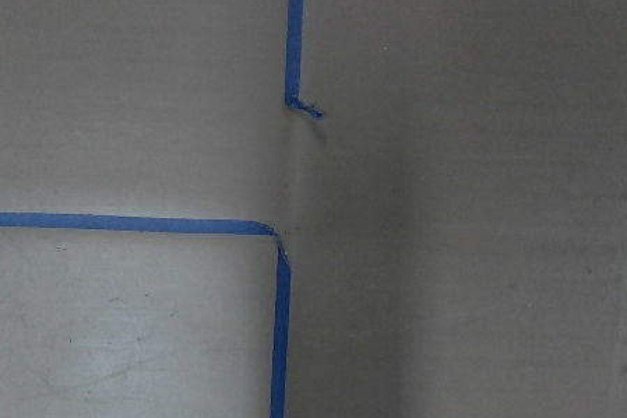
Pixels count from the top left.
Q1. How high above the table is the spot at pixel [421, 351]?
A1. It's 0.000 m up.

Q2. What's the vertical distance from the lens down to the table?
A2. The camera is at 0.452 m.

